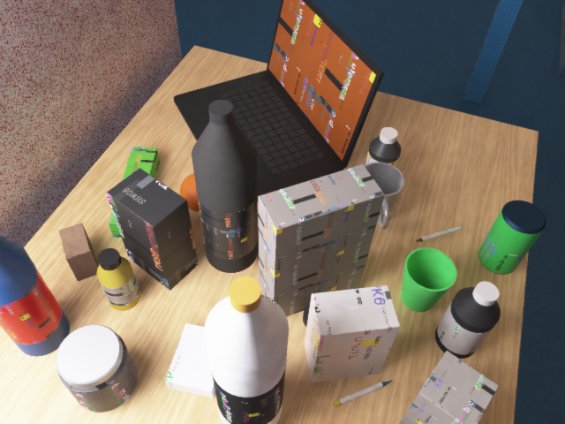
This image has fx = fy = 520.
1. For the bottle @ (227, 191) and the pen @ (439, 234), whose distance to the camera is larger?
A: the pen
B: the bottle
A
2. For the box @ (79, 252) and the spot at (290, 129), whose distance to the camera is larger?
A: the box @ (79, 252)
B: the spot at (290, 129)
B
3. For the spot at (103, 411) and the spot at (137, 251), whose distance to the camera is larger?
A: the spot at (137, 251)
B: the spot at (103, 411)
A
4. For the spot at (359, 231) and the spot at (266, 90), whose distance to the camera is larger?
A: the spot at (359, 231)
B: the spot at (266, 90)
B
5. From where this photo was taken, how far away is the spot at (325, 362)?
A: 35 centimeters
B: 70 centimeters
B
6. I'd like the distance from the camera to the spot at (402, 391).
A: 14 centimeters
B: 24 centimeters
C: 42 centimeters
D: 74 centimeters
D
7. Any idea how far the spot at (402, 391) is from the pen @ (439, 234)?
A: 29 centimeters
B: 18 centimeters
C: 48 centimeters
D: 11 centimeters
A
